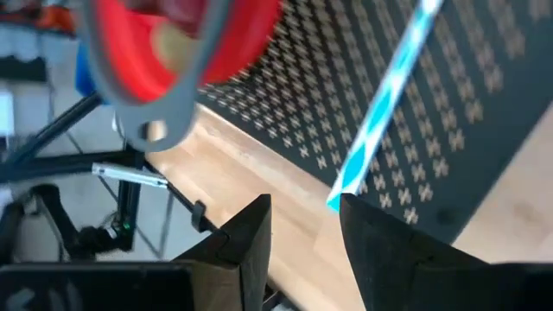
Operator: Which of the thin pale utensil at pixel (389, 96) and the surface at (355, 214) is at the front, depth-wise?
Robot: The surface at (355, 214).
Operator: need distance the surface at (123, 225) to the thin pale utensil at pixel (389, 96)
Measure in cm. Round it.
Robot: 76 centimeters.
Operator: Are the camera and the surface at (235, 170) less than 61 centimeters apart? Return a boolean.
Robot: True
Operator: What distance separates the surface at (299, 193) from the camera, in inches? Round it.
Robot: 15 inches.
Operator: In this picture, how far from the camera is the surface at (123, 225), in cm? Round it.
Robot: 72 centimeters.
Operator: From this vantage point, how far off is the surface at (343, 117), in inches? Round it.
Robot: 7 inches.
